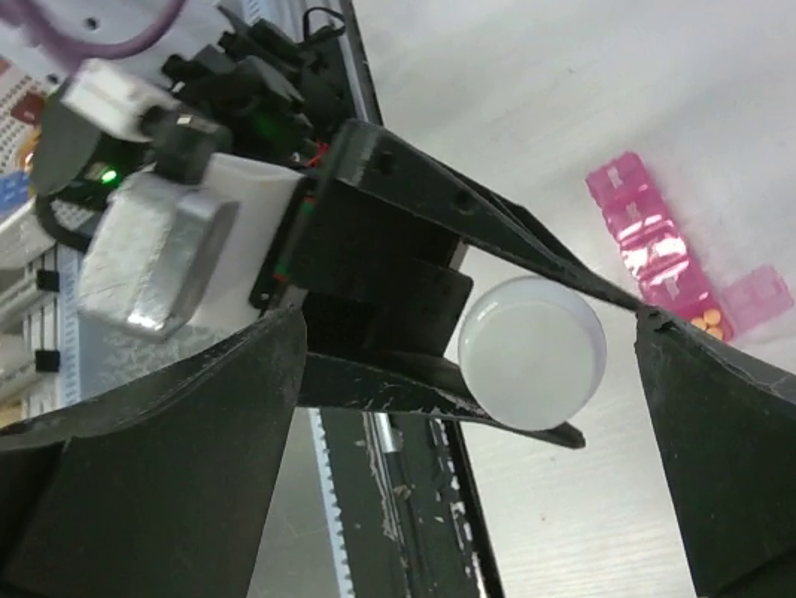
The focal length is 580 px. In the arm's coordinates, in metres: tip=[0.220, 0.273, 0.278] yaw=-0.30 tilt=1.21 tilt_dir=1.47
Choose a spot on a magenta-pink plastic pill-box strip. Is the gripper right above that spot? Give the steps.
Magenta-pink plastic pill-box strip: pixel (667, 272)
Spot straight below the gripper: (508, 330)
Error right in the picture ≈ 0.016 m
Error up in the picture ≈ 0.063 m
Picture right, in the arm's axes = (cos(yaw), sin(yaw)) = (cos(-0.30), sin(-0.30)) = (0.955, -0.296)
Picture up, in the arm's axes = (-sin(yaw), cos(yaw)) = (0.296, 0.955)
Move = error right · picture right + error up · picture up = 0.016 · (0.955, -0.296) + 0.063 · (0.296, 0.955) = (0.034, 0.055) m
Target = tip + move = (0.220, 0.273) + (0.034, 0.055) = (0.254, 0.328) m
Distance to move = √(0.034² + 0.055²) = 0.065 m
Lined up (within 0.02 m)? 0.065 ≥ 0.02, so no
